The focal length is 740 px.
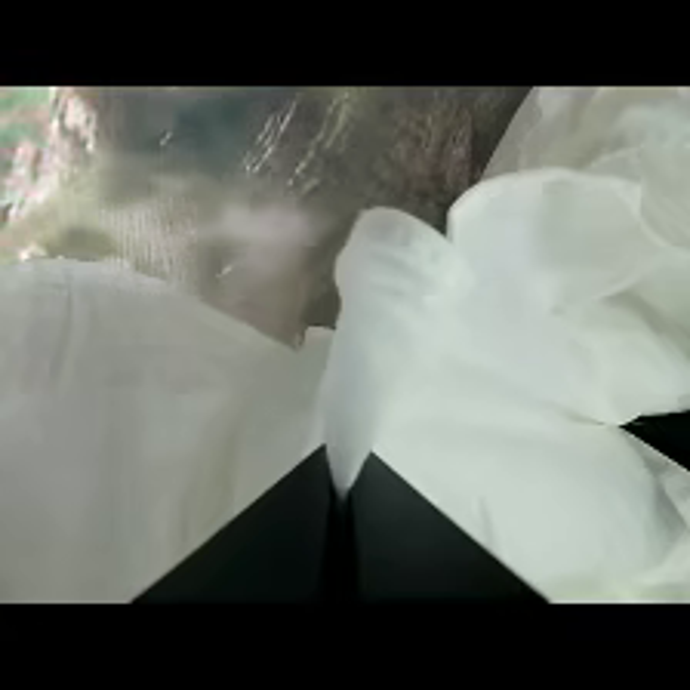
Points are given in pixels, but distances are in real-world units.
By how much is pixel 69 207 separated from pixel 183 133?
44mm

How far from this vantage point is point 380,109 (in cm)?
27.7

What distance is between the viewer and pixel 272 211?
0.865 ft

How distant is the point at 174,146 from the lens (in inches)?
9.35

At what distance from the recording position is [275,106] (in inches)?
9.97

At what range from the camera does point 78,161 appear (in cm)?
22.2

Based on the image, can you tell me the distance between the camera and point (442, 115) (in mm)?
294

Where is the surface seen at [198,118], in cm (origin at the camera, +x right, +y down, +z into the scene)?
(-4.0, -7.7, 24.0)

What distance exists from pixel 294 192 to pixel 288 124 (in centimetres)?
2.3

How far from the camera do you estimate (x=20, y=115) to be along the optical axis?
0.689 ft

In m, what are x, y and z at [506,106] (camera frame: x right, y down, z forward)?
(0.078, -0.105, 0.311)

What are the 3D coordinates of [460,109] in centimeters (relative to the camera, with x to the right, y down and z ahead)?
(5.6, -10.0, 29.9)

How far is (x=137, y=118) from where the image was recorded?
0.229 m

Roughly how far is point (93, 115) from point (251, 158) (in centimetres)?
5.5

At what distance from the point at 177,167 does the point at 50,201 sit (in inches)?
1.64

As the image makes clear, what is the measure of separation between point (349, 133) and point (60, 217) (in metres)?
0.109

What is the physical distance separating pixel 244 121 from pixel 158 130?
0.031m

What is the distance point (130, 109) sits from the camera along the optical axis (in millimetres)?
227
